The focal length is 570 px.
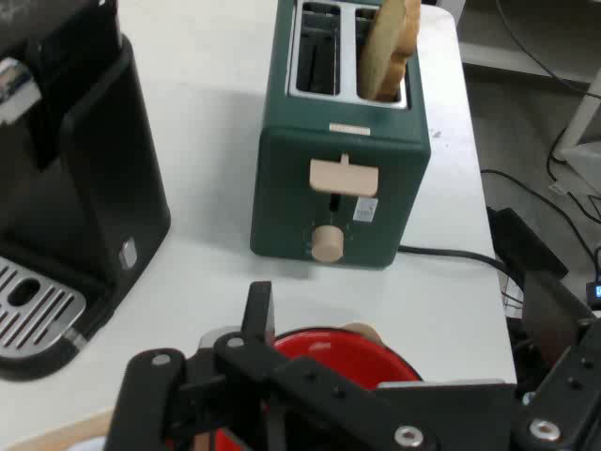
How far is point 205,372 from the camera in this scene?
0.133 m

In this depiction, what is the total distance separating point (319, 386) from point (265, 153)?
12.65 inches

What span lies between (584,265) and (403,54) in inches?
44.18

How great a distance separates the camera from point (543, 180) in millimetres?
1515

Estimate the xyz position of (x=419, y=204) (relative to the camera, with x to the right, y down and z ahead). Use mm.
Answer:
(124, -21, 597)

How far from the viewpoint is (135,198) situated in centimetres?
44.7

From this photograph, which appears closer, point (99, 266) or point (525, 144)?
point (99, 266)

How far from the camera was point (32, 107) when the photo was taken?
0.322 m

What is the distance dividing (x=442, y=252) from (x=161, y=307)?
26.5 cm

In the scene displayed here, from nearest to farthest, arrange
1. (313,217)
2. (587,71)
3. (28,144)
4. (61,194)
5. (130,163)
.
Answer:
1. (28,144)
2. (61,194)
3. (130,163)
4. (313,217)
5. (587,71)

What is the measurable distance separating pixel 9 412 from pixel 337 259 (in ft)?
0.944

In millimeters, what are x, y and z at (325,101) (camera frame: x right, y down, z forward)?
(18, -93, 429)

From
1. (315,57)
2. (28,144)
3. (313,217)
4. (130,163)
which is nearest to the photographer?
(28,144)

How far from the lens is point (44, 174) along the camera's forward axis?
36.8 centimetres

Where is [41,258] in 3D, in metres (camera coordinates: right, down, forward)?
(-0.211, 0.028, 0.467)

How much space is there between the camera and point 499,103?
1713 millimetres

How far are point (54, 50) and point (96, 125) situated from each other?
0.060 m

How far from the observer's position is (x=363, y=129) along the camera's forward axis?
41.4 centimetres

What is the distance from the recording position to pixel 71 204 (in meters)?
0.389

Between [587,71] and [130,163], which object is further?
[587,71]

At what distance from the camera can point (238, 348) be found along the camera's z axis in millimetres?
132

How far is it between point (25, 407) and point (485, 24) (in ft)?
4.887

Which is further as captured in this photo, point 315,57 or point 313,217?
point 315,57
